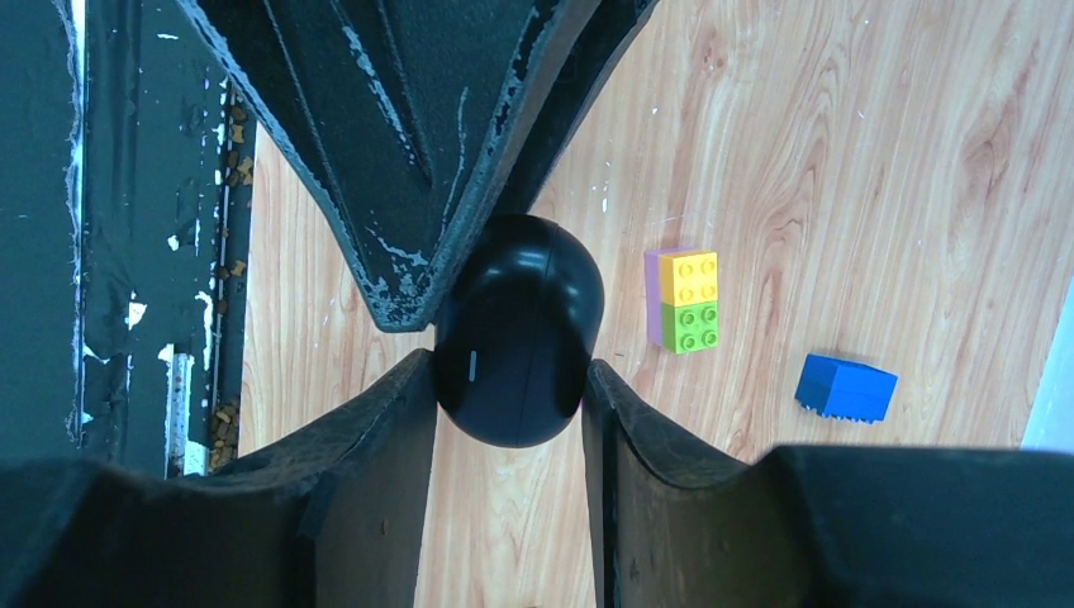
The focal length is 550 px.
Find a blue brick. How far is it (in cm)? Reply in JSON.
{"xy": [844, 389], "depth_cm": 41.3}
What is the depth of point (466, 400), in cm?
13.3
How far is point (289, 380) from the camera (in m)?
0.322
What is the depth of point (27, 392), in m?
0.282
